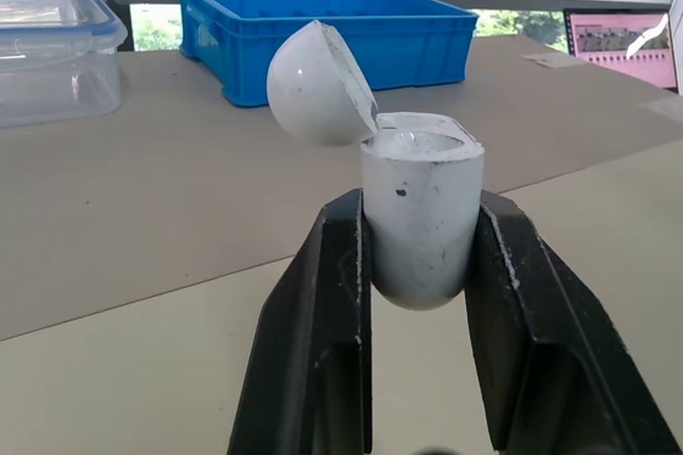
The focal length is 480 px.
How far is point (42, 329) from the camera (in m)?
0.203
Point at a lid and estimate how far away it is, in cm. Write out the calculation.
Location: (322, 101)
Edge pixels: (289, 37), (343, 143)
Size in pixels = sqrt((343 - 289)^2 + (143 - 37)^2) = 119 px
Actual size: about 1.9 cm
Depth = focal length * actual size / size in pixels = 480 * 1.9 / 119 = 7.7 cm
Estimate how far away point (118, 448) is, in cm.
16.3
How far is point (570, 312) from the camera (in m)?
0.063
